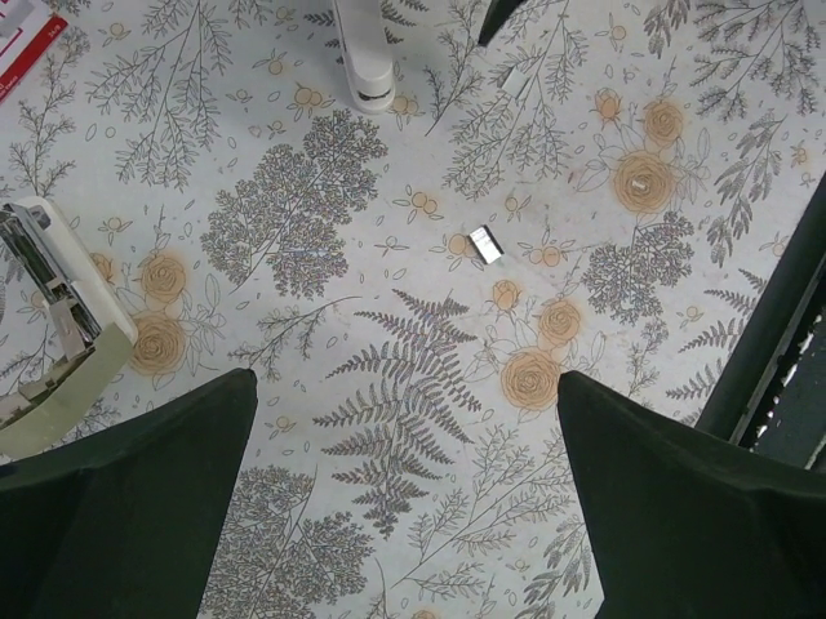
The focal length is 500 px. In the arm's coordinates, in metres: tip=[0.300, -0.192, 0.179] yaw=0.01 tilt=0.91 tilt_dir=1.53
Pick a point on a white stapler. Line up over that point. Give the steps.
White stapler: at (365, 50)
Spot straight below the gripper: (391, 353)
Offset right in the picture ~ -0.015 m
Offset up in the picture ~ 0.167 m
Picture right, in the arm's axes = (cos(yaw), sin(yaw)) = (cos(0.01), sin(0.01)) = (1.000, 0.010)
Picture up, in the arm's axes = (-sin(yaw), cos(yaw)) = (-0.010, 1.000)
Move = offset right * picture right + offset up * picture up = -0.015 * (1.000, 0.010) + 0.167 * (-0.010, 1.000) = (-0.017, 0.167) m
Goal = tip + move = (0.300, -0.192) + (-0.017, 0.167) = (0.283, -0.025) m
Distance to move = sqrt((-0.017)**2 + 0.167**2) = 0.168 m
Lined up before moving (within 0.02 m)? 0.168 >= 0.02, so no
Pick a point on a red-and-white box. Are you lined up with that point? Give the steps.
Red-and-white box: at (30, 26)
Spot straight below the gripper: (391, 353)
Offset right in the picture ~ -0.208 m
Offset up in the picture ~ 0.188 m
Picture right, in the arm's axes = (cos(yaw), sin(yaw)) = (cos(0.01), sin(0.01)) = (1.000, 0.010)
Picture up, in the arm's axes = (-sin(yaw), cos(yaw)) = (-0.010, 1.000)
Move = offset right * picture right + offset up * picture up = -0.208 * (1.000, 0.010) + 0.188 * (-0.010, 1.000) = (-0.210, 0.186) m
Goal = tip + move = (0.300, -0.192) + (-0.210, 0.186) = (0.090, -0.006) m
Distance to move = sqrt((-0.210)**2 + 0.186**2) = 0.281 m
Lined up (within 0.02 m)? 0.281 >= 0.02, so no
